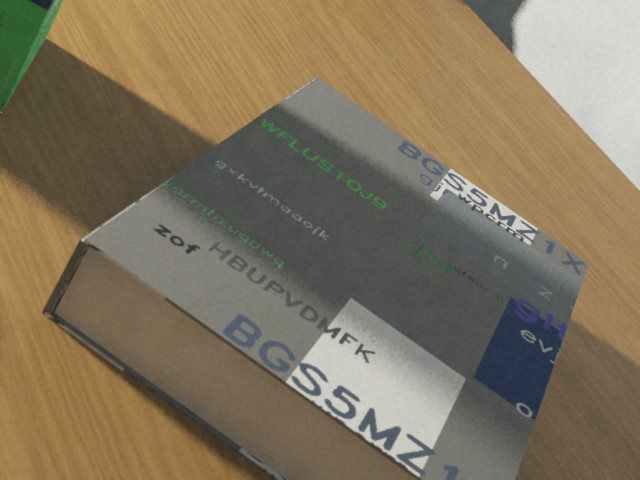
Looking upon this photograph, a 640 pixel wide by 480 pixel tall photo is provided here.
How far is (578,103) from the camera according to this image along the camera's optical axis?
76.3 cm

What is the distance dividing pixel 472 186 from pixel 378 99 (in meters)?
0.113

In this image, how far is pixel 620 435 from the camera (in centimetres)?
43.3

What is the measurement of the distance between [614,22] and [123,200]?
0.450 m

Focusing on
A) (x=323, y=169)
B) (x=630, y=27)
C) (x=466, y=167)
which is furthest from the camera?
(x=630, y=27)

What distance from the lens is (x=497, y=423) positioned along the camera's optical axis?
1.127 feet

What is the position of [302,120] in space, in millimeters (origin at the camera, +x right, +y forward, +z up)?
(-6, 438, 43)

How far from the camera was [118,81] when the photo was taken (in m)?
0.451

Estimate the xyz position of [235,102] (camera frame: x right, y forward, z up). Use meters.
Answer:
(-0.034, 0.488, 0.055)

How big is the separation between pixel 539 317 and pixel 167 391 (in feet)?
0.473

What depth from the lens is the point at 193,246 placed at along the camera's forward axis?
335mm

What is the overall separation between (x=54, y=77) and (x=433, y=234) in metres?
0.144

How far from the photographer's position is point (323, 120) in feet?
1.469

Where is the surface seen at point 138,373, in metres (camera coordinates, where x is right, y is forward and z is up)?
(-0.048, 0.324, -0.035)

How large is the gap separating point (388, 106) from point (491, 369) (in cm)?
22.8

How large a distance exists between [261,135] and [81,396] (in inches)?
5.30

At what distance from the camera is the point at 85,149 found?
40.2cm

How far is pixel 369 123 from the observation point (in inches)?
18.41

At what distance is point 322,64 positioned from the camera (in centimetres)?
56.9

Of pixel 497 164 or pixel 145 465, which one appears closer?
pixel 145 465

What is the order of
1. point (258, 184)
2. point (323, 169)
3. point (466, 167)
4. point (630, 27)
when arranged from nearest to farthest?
point (258, 184) → point (323, 169) → point (466, 167) → point (630, 27)

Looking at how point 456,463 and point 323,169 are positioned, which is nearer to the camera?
point 456,463

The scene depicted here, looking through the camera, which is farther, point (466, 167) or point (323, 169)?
point (466, 167)
